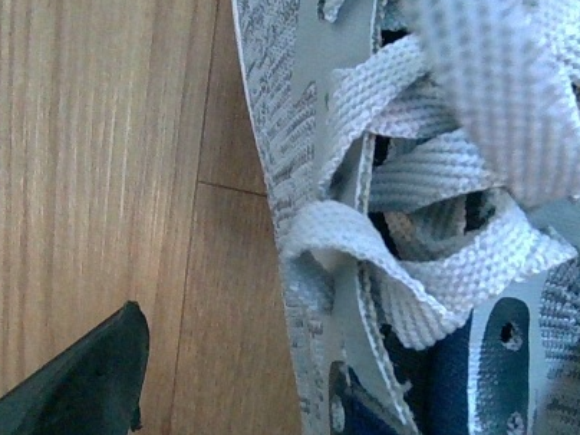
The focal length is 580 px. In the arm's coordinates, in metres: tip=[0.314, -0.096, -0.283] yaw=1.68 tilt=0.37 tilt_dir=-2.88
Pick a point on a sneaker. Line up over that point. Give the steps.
Sneaker: at (462, 22)
Where the gripper would land: (373, 323)
Offset right in the image ≈ 0.006 m
Offset up in the image ≈ 0.047 m
Image right, in the arm's axes = (cos(yaw), sin(yaw)) = (cos(1.68), sin(1.68)) = (-0.109, 0.994)
Image up, in the arm's axes = (-sin(yaw), cos(yaw)) = (-0.994, -0.109)
Move = offset right * image right + offset up * image up = 0.006 * (-0.109, 0.994) + 0.047 * (-0.994, -0.109) = (-0.047, 0.001) m
Target = tip + move = (0.314, -0.096) + (-0.047, 0.001) = (0.267, -0.095) m
Distance to move = sqrt((-0.047)^2 + 0.001^2) = 0.047 m
Lined up already (within 0.02 m)? 0.047 >= 0.02, so no
